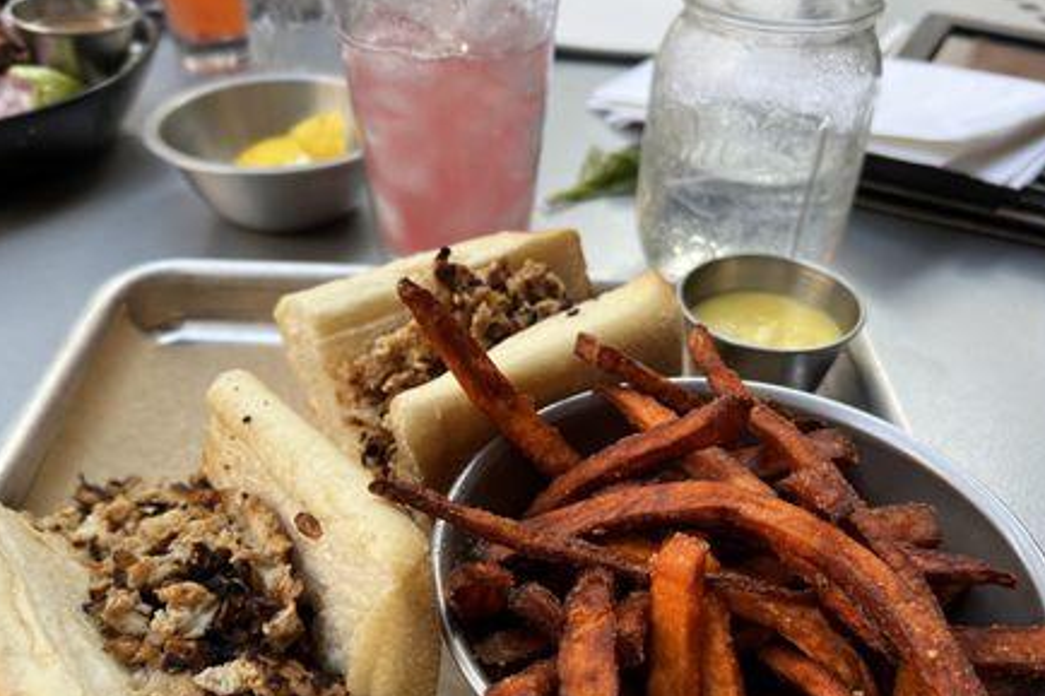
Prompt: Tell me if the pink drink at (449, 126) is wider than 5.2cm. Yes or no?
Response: Yes

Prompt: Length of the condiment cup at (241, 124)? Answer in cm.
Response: 8.4cm

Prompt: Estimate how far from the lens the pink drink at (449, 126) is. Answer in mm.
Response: 460mm

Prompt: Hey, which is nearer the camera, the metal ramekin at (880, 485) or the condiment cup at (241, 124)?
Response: The metal ramekin

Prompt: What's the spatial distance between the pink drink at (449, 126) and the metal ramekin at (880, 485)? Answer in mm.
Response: 191mm

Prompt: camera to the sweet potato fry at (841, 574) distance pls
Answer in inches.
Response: 11.8in

